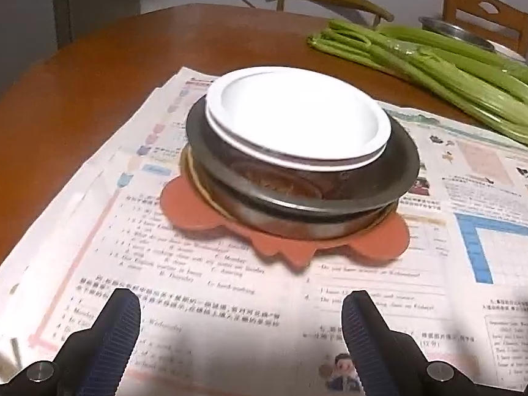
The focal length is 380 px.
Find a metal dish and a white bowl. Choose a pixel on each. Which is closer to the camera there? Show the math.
Metal dish: pixel (304, 194), depth ≈ 19.0 cm
White bowl: pixel (297, 114), depth ≈ 23.4 cm
Depths: 19.0 < 23.4
Closer: metal dish
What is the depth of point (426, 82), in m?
0.47
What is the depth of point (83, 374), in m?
0.07
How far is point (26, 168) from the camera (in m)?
0.28
